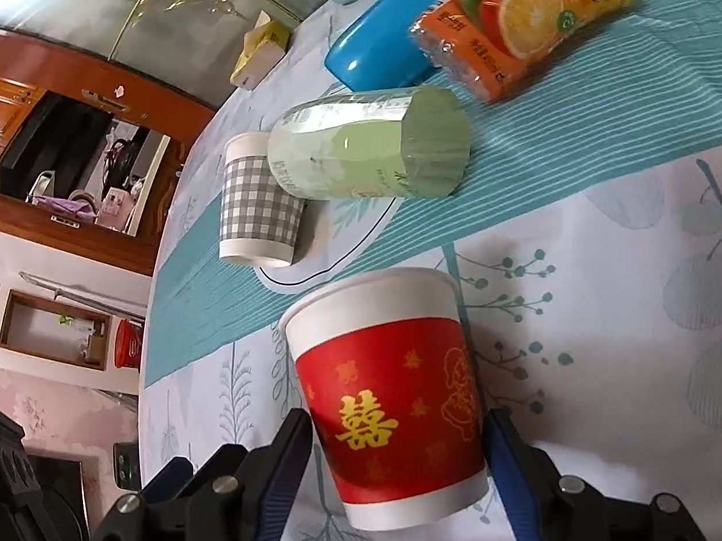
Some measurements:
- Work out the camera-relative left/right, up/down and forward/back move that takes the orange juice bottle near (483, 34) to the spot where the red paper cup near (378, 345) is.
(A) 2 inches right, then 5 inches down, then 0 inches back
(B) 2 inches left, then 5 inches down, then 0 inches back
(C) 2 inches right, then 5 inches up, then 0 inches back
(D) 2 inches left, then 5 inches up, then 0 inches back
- B
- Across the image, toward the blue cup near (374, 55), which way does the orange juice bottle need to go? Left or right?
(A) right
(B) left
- B
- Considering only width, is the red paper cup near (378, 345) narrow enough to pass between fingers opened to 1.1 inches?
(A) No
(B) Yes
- A
